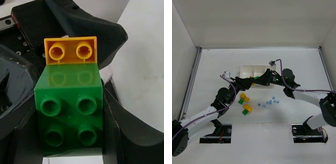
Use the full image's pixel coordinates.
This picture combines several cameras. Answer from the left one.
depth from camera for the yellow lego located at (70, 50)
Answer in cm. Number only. 13.9
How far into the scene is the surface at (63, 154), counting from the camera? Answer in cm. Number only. 11.8
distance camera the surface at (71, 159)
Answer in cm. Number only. 72.1
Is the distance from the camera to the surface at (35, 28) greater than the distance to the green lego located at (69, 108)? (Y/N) Y.
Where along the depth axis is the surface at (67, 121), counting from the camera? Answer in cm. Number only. 11.2
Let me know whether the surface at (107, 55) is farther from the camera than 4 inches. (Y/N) Y.
